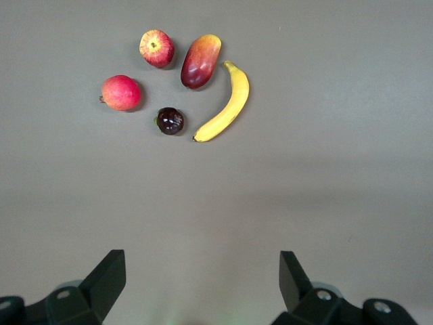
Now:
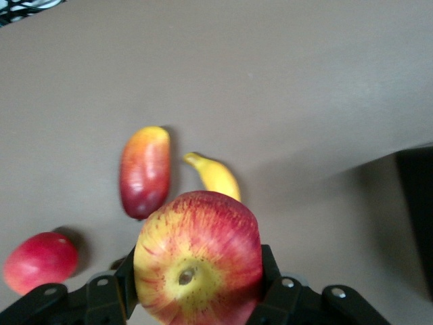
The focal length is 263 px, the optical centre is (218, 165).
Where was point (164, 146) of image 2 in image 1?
[217, 49]
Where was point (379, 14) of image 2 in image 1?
[365, 21]
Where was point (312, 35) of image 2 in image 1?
[324, 18]
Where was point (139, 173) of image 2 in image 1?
[200, 58]
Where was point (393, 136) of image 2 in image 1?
[344, 95]
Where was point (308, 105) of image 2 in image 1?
[305, 59]
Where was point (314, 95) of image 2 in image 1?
[311, 55]
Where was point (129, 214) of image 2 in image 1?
[182, 83]
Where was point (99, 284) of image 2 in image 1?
on the gripper
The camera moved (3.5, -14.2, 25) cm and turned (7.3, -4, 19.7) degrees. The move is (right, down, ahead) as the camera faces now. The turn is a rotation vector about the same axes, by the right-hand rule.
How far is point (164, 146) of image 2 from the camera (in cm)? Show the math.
Match in image 1: (217, 49)
Lens distortion: small
With the camera's turn undone = (217, 49) rotated by (-7.3, 4, -19.7) degrees = (203, 90)
Disparity in y = 90 - 146 = -56 px
Pixels from centre = 90 - 165 = -75 px
Depth = (focal length * move down - pixels from centre * move ahead) / disparity = (263 * (-14.2) - (-75) * 25) / (-56) = (-3734.6 - (-1875)) / (-56) = -1859.6 / (-56) = 33.2 cm
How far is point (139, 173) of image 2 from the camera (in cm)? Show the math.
Match in image 1: (200, 58)
Lens distortion: small
With the camera's turn undone = (200, 58) rotated by (-7.3, 4, -19.7) degrees = (191, 104)
Disparity in y = 104 - 173 = -69 px
Pixels from centre = 104 - 165 = -61 px
Depth = (focal length * move down - pixels from centre * move ahead) / disparity = (263 * (-14.2) - (-61) * 25) / (-69) = (-3734.6 - (-1525)) / (-69) = -2209.6 / (-69) = 32.0 cm
